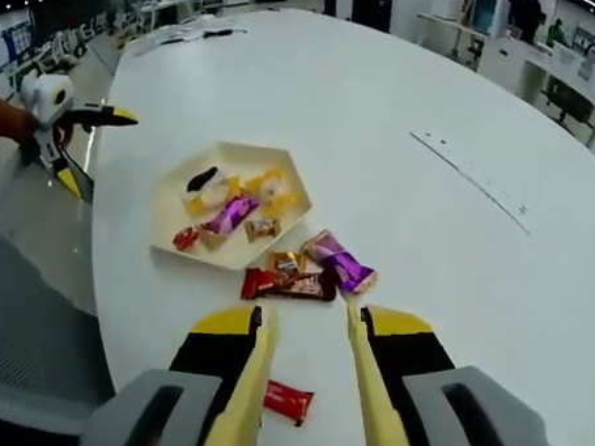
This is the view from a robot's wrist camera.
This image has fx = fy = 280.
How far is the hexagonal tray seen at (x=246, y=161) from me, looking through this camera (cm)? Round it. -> 41 cm
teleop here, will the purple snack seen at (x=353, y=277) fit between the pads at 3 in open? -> yes
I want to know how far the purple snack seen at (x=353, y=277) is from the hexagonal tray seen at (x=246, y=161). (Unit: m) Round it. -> 0.24 m
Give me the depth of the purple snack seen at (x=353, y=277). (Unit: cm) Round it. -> 28 cm
